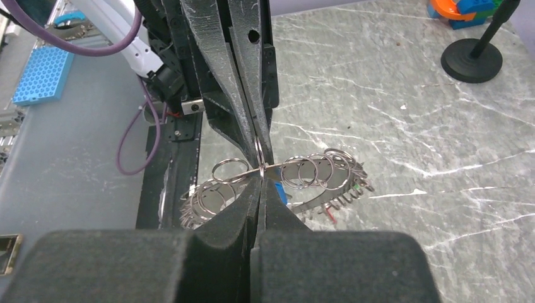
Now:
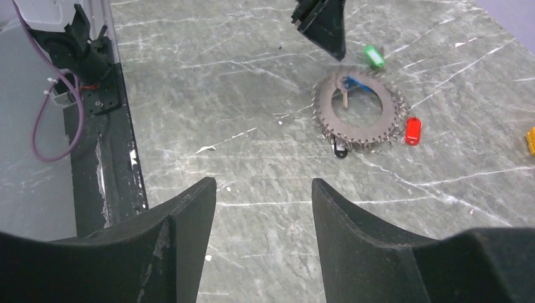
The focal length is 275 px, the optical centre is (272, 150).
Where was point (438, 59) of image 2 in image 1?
[509, 191]
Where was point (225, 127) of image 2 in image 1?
hidden
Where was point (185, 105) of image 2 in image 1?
hidden
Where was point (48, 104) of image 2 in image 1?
[139, 119]
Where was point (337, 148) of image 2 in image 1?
hidden
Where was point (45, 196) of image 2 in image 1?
[118, 200]
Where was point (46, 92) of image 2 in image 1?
[140, 107]
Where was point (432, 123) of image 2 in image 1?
[479, 261]
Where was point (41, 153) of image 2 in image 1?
[123, 161]
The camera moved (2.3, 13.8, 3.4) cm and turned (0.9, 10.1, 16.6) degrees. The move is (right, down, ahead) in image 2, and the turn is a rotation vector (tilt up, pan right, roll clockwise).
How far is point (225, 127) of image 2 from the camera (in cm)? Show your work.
In image 1: hidden, so can't triangulate
Estimated depth: about 48.8 cm
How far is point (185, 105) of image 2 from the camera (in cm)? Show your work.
In image 1: hidden, so can't triangulate
Estimated depth: about 51.8 cm
